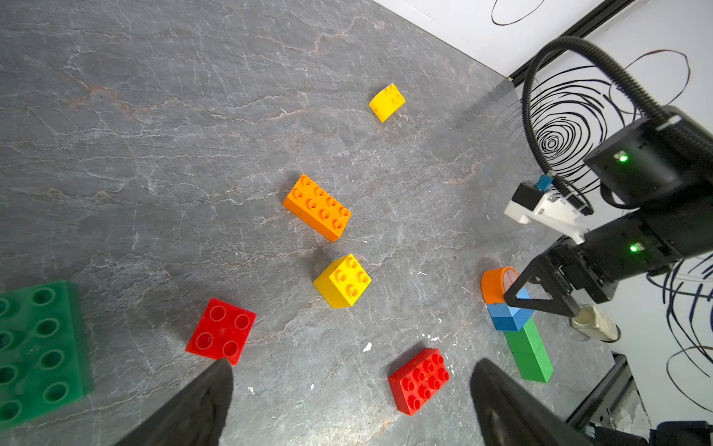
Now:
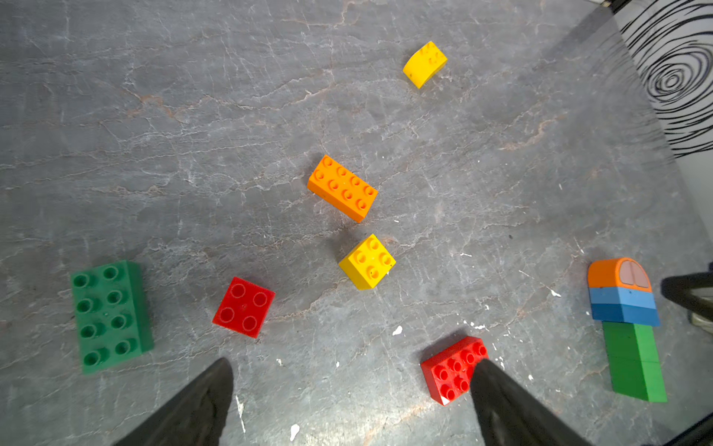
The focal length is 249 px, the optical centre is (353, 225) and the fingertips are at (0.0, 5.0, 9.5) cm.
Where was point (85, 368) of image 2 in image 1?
[1, 423]
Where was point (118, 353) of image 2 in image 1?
[49, 400]
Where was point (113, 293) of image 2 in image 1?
[46, 323]
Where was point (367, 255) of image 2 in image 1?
[347, 274]
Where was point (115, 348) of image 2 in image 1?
[46, 393]
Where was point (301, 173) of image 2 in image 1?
[276, 189]
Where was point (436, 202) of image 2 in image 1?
[398, 225]
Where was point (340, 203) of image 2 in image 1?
[317, 222]
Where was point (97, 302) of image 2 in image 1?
[20, 335]
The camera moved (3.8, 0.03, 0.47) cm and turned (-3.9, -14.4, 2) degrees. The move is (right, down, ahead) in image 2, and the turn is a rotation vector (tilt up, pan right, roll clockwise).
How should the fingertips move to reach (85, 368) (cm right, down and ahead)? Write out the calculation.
Match in image 1: (1, 423)
Lens distortion: small, but non-square pixels can throw off triangulation
Depth ≈ 15.7 cm
Right of the camera ≈ -17.0 cm
Down from the camera ≈ 8.4 cm
Offset = (right, down, depth) − fingertips = (-17.0, 8.4, 15.7) − (0.0, 5.0, 9.5) = (-17.0, 3.4, 6.2) cm
If I closed now, would that point be between the fingertips? no
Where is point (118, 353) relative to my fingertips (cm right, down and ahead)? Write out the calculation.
Match in image 1: (49, 400)
Lens distortion: small
Corrected for the turn = (49, 400) rotated by (3.9, 14.4, -2) degrees = (182, 350)
Shift in x = 182 − 118 = 64 px
Pixels from centre = 182 − 353 = -171 px
Depth = (focal length × move right − pixels from centre × move ahead) ÷ shift = (249 × 3.8 − (-171) × 0.47) ÷ 64 = (946.2 − (-80.37)) ÷ 64 = 1026.57 ÷ 64 = 16.0 cm
Right of the camera ≈ -15.2 cm
Down from the camera ≈ 7.7 cm
Offset = (right, down, depth) − fingertips = (-15.2, 7.7, 16.0) − (0.0, 5.0, 9.5) = (-15.2, 2.7, 6.5) cm
If I closed now, would that point be between the fingertips? no
